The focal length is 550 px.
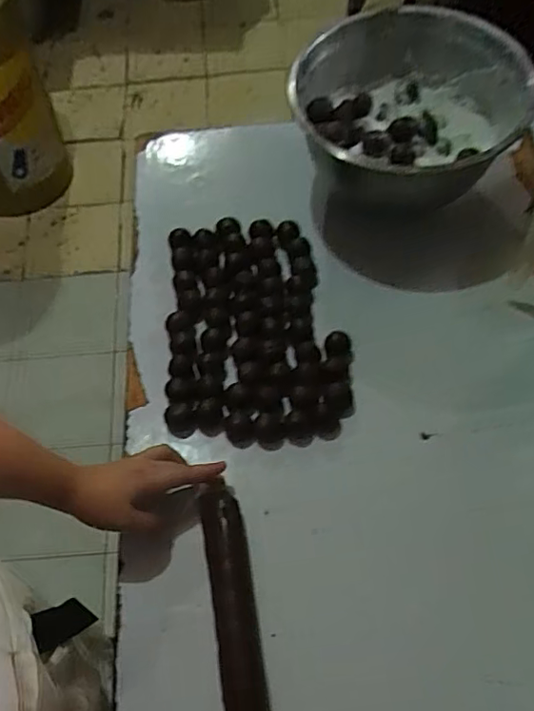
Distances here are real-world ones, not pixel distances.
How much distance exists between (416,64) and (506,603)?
78.9cm

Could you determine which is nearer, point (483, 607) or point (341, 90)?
point (483, 607)

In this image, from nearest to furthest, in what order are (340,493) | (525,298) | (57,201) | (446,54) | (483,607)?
(483,607), (340,493), (525,298), (446,54), (57,201)

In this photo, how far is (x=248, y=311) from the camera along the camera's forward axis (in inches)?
29.49

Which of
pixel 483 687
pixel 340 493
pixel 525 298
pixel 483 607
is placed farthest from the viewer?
pixel 525 298

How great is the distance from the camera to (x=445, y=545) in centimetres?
58.4

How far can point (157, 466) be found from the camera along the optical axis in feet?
1.885

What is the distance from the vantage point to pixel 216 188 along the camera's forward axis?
0.901 metres

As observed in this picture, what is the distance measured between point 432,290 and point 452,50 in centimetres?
34.6

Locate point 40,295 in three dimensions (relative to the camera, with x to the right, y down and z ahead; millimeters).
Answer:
(-690, -155, 1742)

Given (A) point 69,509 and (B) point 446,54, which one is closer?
(A) point 69,509

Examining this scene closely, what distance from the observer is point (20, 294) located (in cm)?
174.6

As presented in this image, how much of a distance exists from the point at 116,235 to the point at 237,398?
1292mm

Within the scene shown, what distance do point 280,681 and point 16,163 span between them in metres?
1.673

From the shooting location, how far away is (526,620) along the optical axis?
51.8 cm

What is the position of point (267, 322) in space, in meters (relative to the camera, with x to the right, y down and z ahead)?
(0.000, -0.031, 0.740)

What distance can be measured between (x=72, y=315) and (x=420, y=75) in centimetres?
110.5

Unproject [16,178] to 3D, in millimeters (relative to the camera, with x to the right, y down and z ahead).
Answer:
(-742, -487, 1774)

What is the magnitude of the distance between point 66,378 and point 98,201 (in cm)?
64.8

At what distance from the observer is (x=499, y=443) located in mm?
646

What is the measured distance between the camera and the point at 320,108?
0.870 metres

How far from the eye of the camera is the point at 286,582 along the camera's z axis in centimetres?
56.2

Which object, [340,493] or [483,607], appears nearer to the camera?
[483,607]
